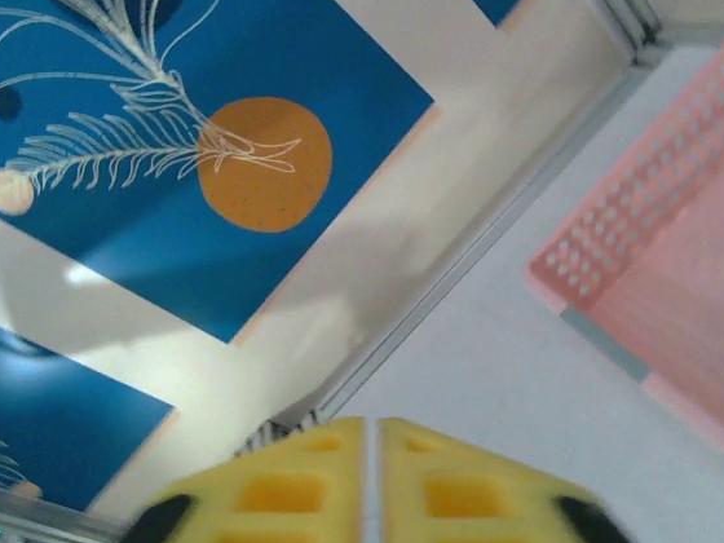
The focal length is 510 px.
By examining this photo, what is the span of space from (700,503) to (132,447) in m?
0.686

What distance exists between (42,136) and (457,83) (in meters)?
0.463

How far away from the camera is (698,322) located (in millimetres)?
360

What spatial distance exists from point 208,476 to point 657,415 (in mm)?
369

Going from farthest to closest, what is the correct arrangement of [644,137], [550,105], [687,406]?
[550,105] > [644,137] > [687,406]

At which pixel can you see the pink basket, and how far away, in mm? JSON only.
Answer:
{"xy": [679, 273], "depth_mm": 391}

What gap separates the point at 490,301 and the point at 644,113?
25.2 cm

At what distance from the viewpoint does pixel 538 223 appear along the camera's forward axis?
1.798 ft

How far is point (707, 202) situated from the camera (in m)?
0.403

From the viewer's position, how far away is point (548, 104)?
0.642m

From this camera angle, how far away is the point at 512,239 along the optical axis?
0.567 metres

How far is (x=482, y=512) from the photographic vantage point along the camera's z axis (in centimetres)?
7.3

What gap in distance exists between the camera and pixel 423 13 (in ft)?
1.834

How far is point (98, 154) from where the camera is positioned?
0.546 meters

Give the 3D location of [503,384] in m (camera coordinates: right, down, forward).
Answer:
(0.130, 0.104, 0.469)

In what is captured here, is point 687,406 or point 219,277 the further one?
point 219,277

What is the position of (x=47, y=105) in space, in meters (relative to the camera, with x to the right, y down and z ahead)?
(-0.322, -0.170, 0.514)
